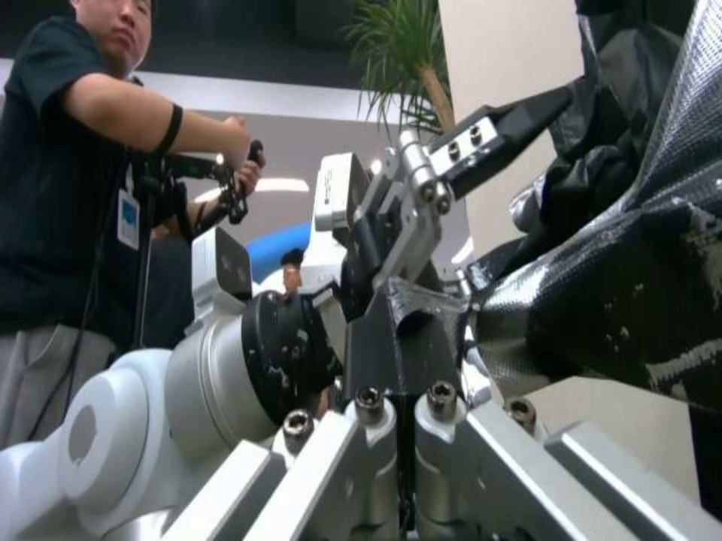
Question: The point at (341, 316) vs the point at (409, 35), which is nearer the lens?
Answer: The closer one is the point at (341, 316).

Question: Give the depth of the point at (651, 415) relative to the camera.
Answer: Estimated at 36.0 cm.

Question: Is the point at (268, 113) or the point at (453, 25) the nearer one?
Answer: The point at (453, 25), it seems.

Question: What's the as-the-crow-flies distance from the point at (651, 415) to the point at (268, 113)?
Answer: About 473.9 cm.

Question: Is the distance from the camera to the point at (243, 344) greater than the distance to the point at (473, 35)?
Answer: No

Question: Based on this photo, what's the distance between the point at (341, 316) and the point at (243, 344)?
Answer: I'd say 6.1 cm.

